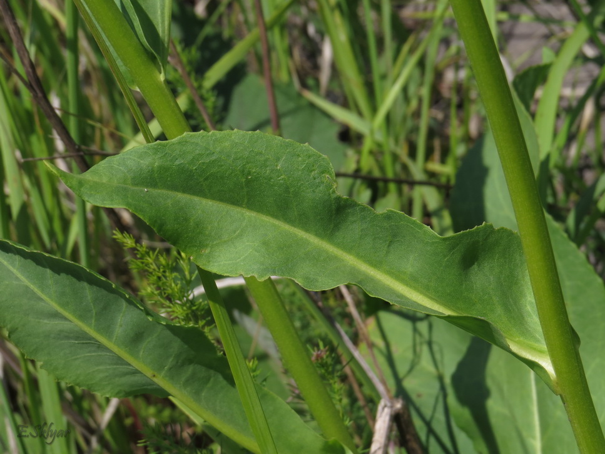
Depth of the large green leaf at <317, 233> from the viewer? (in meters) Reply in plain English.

Its depth is about 0.195m.

